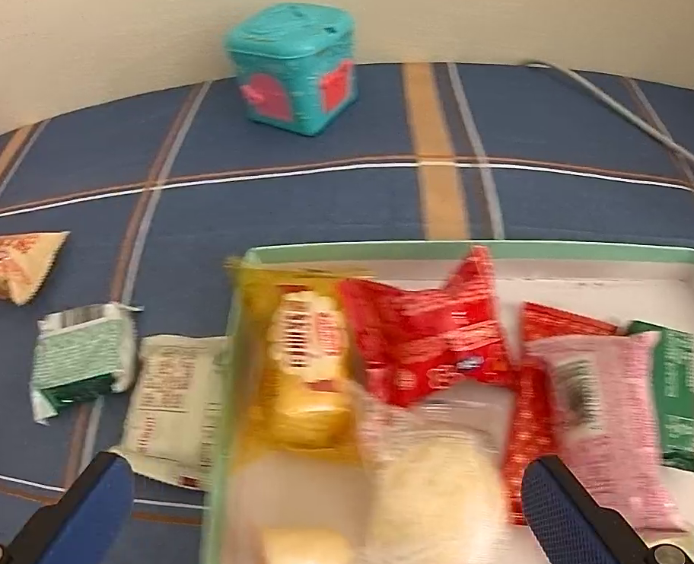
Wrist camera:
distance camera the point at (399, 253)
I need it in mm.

253

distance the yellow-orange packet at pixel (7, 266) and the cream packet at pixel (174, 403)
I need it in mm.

166

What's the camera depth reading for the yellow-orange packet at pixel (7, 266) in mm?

256

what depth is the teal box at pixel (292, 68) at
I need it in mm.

300

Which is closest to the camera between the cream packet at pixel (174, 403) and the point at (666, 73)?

cream packet at pixel (174, 403)

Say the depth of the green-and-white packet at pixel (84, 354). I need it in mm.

229

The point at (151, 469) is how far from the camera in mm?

201

